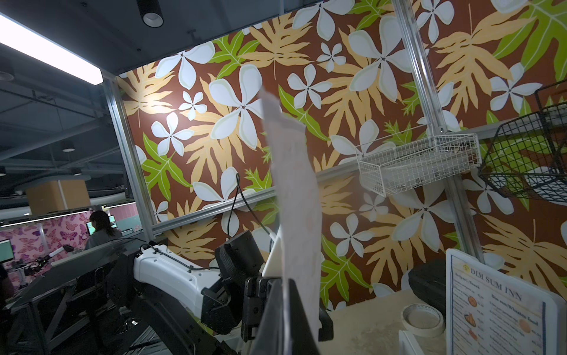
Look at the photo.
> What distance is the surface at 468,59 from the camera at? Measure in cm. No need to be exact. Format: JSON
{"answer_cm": 51}
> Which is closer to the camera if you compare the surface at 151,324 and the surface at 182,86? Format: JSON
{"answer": "surface at 151,324"}
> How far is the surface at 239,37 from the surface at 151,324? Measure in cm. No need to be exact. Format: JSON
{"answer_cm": 80}
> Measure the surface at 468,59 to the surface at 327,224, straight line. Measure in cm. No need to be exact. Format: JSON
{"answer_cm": 58}
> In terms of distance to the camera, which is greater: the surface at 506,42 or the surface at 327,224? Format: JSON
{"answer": "surface at 327,224"}
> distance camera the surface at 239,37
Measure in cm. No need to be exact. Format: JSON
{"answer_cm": 69}
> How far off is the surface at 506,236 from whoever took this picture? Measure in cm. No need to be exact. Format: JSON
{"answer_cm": 56}
